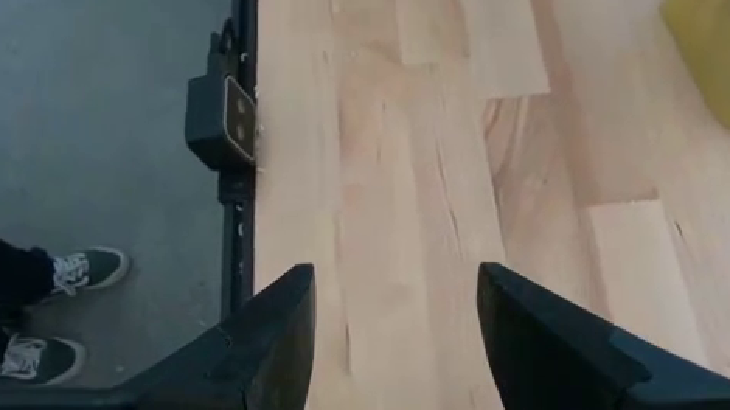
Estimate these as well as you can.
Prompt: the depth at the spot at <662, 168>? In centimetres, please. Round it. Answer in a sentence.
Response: Seen from the camera, the spot at <662, 168> lies at a depth of 30 centimetres.

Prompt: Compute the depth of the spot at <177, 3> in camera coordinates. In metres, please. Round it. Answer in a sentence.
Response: From the lens, the spot at <177, 3> is about 1.53 metres away.

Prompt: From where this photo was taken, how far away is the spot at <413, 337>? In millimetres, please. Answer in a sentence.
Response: The spot at <413, 337> is at a depth of 282 millimetres.

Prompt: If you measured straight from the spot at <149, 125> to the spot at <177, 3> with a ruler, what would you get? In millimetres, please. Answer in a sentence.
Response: The real-world distance between the spot at <149, 125> and the spot at <177, 3> is approximately 425 millimetres.

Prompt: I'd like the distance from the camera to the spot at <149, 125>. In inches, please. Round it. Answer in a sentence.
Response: The distance from the camera to the spot at <149, 125> is 55 inches.

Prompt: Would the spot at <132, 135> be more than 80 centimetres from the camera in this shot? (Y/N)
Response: Y

